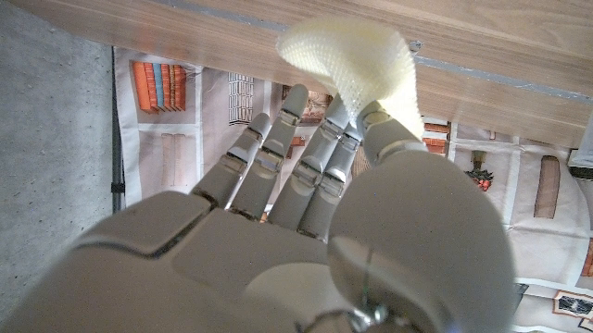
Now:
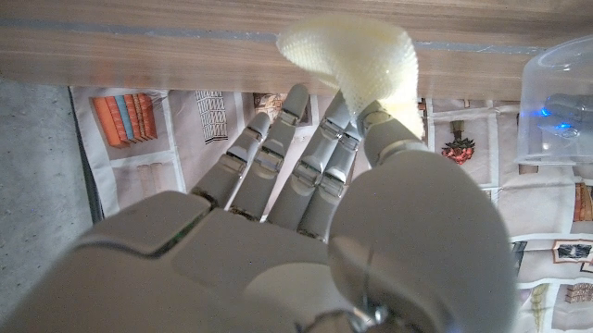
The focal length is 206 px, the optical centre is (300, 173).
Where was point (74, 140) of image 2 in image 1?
[108, 97]
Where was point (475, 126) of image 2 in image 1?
[497, 159]
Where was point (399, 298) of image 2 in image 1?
on the gripper
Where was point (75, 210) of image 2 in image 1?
[99, 163]
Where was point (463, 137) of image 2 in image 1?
[483, 168]
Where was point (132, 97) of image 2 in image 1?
[168, 67]
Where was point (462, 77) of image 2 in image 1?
[495, 108]
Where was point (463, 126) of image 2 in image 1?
[485, 157]
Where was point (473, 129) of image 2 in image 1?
[495, 163]
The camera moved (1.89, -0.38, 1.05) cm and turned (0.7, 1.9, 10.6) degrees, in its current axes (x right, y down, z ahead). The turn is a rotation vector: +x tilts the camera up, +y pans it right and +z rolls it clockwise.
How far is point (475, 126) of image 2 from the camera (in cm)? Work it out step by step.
Same point in image 1: (497, 159)
Lens distortion: small
Corrected for the turn = (497, 159) rotated by (-0.7, -1.9, -10.6) degrees = (479, 128)
Parallax in x = 479 - 475 = 4 px, too small to triangulate
Estimated depth ≈ 57.7 cm
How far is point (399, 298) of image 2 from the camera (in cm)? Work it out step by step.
Same point in image 1: it moves with the camera, so can't triangulate
Estimated depth ≈ 4.1 cm
